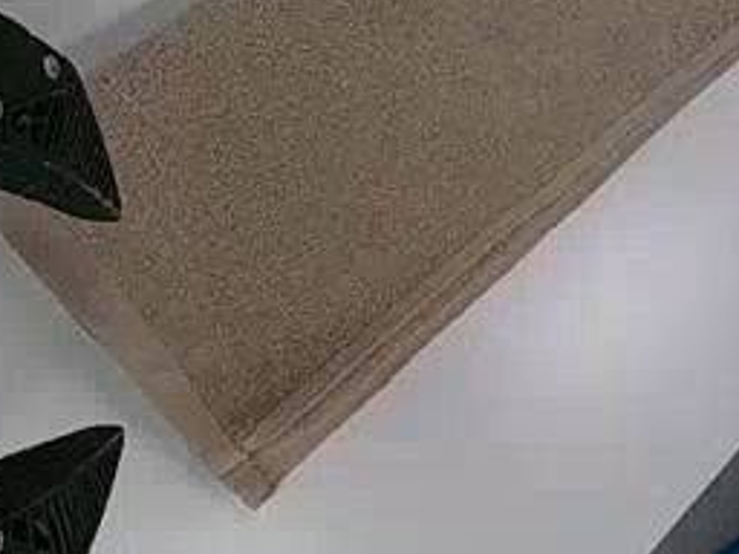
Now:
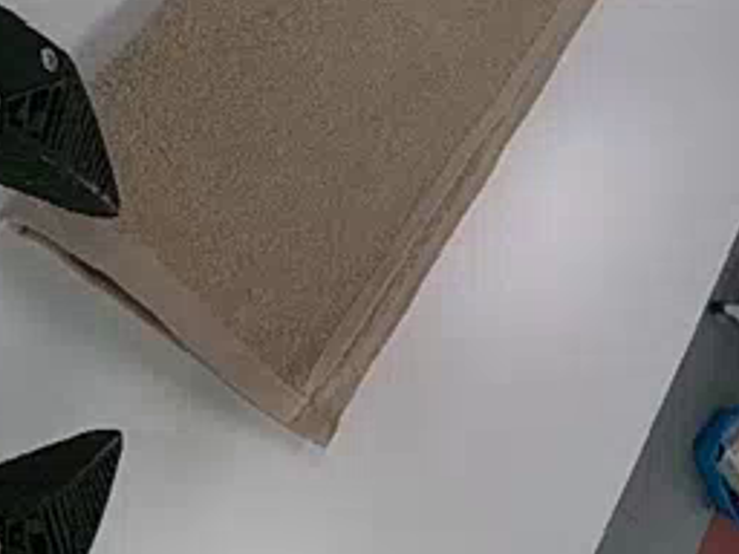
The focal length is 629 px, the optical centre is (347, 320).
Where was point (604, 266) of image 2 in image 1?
[632, 384]
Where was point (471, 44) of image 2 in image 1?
[541, 113]
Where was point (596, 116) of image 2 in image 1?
[666, 220]
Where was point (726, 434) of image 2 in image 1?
out of view
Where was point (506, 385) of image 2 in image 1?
[484, 485]
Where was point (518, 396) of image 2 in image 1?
[494, 501]
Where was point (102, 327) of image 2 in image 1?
[47, 325]
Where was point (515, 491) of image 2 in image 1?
out of view
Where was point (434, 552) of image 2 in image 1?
out of view
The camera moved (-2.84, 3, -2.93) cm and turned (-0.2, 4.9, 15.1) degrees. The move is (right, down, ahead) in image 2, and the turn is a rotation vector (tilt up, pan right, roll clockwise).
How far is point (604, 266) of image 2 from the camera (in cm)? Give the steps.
In image 1: (632, 384)
Lens distortion: small
Corrected for the turn = (632, 384) rotated by (0.2, -4.9, -15.1) degrees = (576, 313)
Shift in y = 313 - 266 = 47 px
Pixels from centre = 313 - 320 = -7 px
Depth = (focal length * move down - pixels from centre * move ahead) / shift = (629 * 3 - (-7) * (-2.93)) / 47 = (1887 - 20.51) / 47 = 1866.49 / 47 = 39.7 cm
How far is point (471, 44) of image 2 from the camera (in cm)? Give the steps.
In image 1: (541, 113)
Lens distortion: small
Corrected for the turn = (541, 113) rotated by (0.2, -4.9, -15.1) degrees = (425, 79)
Shift in x = 425 - 471 = -46 px
Pixels from centre = 425 - 347 = 78 px
Depth = (focal length * move right - pixels from centre * move ahead) / shift = (629 * (-2.84) - 78 * (-2.93)) / (-46) = (-1786.36 - (-228.54)) / (-46) = -1557.82 / (-46) = 33.9 cm
